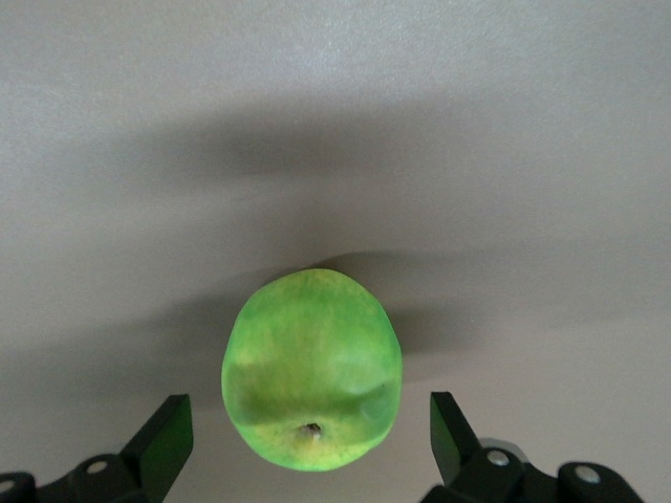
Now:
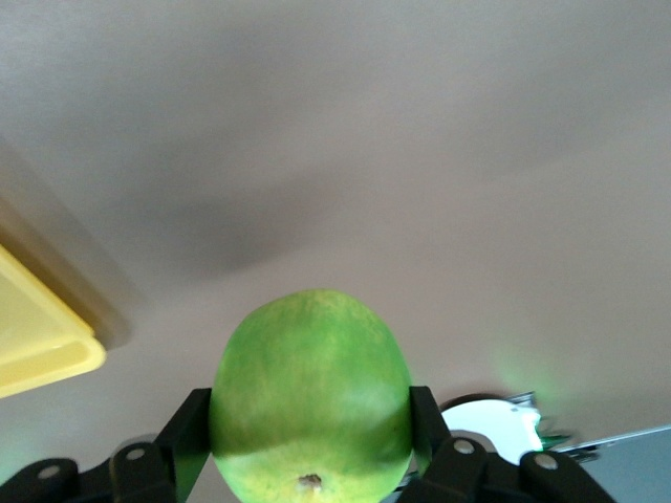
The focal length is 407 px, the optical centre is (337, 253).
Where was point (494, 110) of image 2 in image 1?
[162, 364]
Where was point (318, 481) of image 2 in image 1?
moved
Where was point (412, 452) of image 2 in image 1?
on the gripper
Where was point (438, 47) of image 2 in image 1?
[58, 275]
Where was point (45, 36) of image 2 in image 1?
out of view
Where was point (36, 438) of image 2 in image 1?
out of view
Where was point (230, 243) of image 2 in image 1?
out of view
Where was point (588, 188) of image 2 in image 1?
[335, 482]
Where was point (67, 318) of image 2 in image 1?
out of view
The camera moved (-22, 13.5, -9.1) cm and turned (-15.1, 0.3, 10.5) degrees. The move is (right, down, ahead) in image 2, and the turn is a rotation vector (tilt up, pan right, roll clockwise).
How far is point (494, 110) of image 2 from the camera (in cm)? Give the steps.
Same point in image 1: (162, 364)
Lens distortion: small
Without the rotation = (162, 364) rotated by (15.1, -0.3, -10.5) degrees = (180, 283)
Parallax in x = 180 - 494 = -314 px
Pixels from centre = 180 - 337 = -157 px
Depth = (focal length * move right - pixels from centre * move ahead) / parallax = (407 * (-22) - (-157) * (-9.1)) / (-314) = (-8954 - 1428.7) / (-314) = -10382.7 / (-314) = 33.1 cm
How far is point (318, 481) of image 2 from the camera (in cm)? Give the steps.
Same point in image 1: it moved, so can't triangulate
Depth ≈ 13.4 cm
